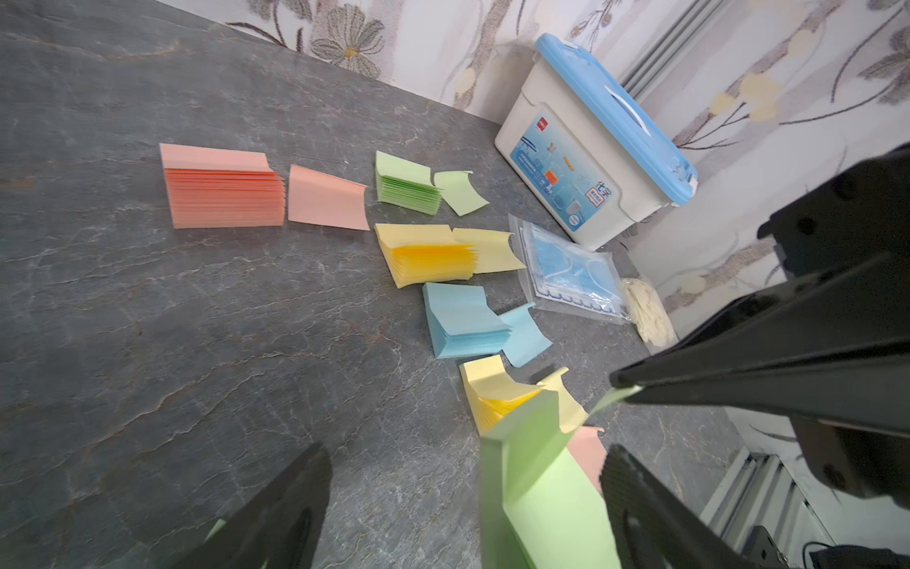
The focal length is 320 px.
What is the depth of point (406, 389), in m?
0.279
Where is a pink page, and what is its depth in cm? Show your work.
Pixel: (323, 198)
Endpoints: (326, 225), (332, 176)
Apparent span = √((332 - 326)² + (225 - 176)²) = 49 px
Actual span ≈ 5.4 cm
Depth = focal length × actual span / apparent span = 320 × 5.4 / 49 = 35.3 cm
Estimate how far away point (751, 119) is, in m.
0.605
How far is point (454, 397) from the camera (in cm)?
29.9
